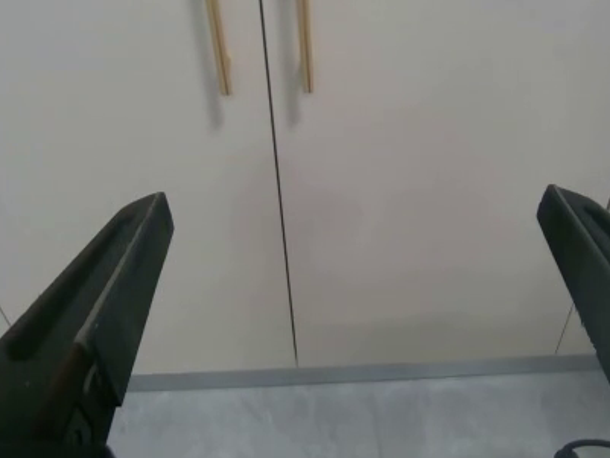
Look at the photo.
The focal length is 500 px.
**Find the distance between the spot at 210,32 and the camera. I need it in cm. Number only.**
45

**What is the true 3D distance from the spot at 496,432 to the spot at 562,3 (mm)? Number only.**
605

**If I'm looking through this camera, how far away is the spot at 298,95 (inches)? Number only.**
20

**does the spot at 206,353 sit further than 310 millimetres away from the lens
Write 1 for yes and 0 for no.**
1

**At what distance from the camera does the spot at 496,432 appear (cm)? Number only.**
74

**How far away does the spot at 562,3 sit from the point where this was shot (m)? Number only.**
0.46

